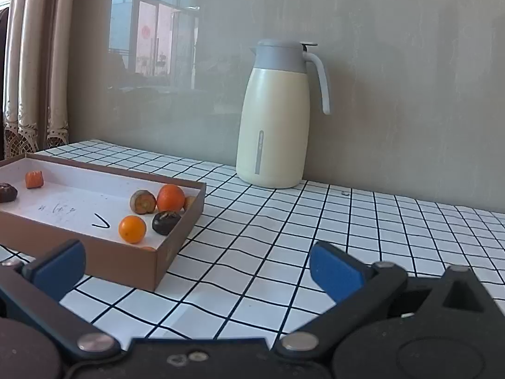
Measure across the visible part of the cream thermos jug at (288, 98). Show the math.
True size ~ 27.7 cm
Endpoints: (272, 187), (299, 42)
Apparent size = sqrt((299 - 272)**2 + (187 - 42)**2) = 147 px
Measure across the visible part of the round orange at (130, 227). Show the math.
True size ~ 3.3 cm
Endpoints: (122, 219), (142, 239)
Apparent size = sqrt((142 - 122)**2 + (239 - 219)**2) = 28 px
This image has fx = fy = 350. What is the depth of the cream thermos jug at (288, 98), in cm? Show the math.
Depth = focal length * true size / apparent size = 350 * 27.7 / 147 = 66.0 cm
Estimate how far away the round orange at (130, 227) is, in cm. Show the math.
Depth = focal length * true size / apparent size = 350 * 3.3 / 28 = 41.2 cm
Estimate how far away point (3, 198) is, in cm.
46.4
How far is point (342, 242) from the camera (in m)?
0.444
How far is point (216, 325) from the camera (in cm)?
27.9
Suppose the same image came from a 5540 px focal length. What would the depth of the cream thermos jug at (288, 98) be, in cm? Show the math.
Depth = focal length * true size / apparent size = 5540 * 27.7 / 147 = 1043.9 cm
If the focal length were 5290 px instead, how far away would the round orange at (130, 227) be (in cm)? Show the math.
Depth = focal length * true size / apparent size = 5290 * 3.3 / 28 = 623.5 cm
